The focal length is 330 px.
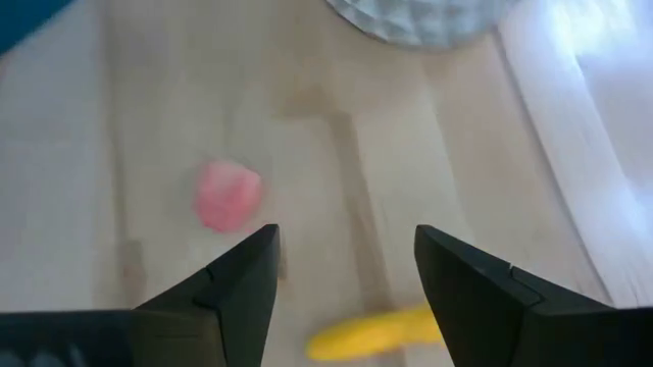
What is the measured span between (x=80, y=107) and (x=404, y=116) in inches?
6.51

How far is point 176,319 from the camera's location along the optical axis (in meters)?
0.042

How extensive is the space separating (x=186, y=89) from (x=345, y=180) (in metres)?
0.095

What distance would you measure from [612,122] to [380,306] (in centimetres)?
15.6

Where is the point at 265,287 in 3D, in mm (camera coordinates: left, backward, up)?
(15, -84, -27)

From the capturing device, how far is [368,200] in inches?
6.27

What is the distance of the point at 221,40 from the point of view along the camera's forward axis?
0.585 ft

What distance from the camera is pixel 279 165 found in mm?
162

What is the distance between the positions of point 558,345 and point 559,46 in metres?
0.191

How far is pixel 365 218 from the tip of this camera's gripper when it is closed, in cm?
4.9

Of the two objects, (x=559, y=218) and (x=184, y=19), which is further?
(x=184, y=19)

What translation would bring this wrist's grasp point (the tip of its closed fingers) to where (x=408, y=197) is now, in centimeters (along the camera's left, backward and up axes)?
(-3.0, -5.1, 1.1)

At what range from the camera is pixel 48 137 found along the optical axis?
163 millimetres

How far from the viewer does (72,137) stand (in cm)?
16.3

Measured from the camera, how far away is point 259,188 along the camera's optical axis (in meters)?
0.159

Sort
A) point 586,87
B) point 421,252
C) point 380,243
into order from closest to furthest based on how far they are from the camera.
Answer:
point 421,252
point 380,243
point 586,87

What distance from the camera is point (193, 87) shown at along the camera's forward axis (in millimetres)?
171

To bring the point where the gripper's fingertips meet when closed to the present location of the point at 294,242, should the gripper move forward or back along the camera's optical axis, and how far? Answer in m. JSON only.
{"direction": "forward", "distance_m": 0.044}

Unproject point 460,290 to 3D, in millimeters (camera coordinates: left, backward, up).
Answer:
(-33, -80, -26)

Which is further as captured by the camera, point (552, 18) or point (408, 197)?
point (552, 18)

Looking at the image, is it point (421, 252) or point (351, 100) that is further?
point (351, 100)

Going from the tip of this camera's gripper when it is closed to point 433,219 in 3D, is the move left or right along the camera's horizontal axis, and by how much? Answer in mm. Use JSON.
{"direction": "right", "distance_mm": 41}

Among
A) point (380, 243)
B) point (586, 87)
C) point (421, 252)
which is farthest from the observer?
point (586, 87)

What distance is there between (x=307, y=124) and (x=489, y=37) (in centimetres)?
11.4

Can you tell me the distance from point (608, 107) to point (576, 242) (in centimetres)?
7.7

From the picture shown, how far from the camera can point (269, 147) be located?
0.164 meters

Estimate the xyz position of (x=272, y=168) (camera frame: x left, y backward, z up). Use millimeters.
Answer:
(25, -162, 6)
